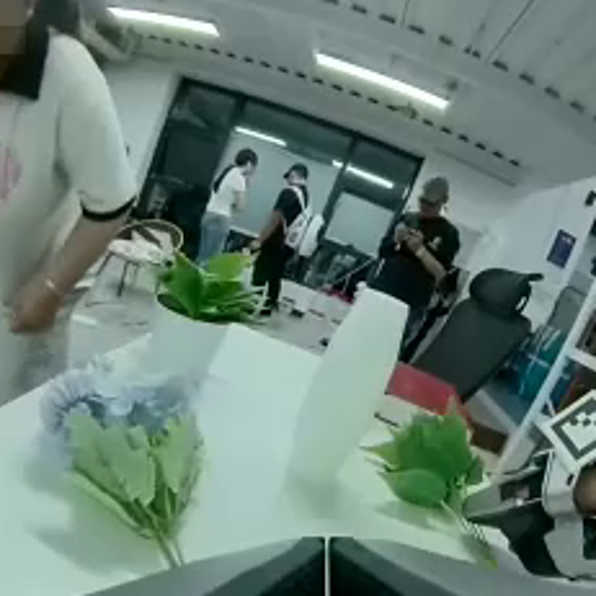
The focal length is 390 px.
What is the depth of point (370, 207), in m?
4.633
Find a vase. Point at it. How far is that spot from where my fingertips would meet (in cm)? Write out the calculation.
Where the fingertips would meet: pixel (345, 528), depth ~ 11.0 cm
Vase: pixel (352, 377), depth ~ 36.7 cm
Forward = object depth - fingertip depth = 36.7 - 11.0 = 25.7 cm
Right of the fingertips ~ 2.4 cm
Down from the fingertips ~ -2.6 cm
Distance = sqrt(forward**2 + right**2 + down**2) = sqrt(25.7**2 + 2.4**2 + (-2.6)**2) = 25.9 cm
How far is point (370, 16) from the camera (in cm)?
256.5
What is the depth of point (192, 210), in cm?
460.6
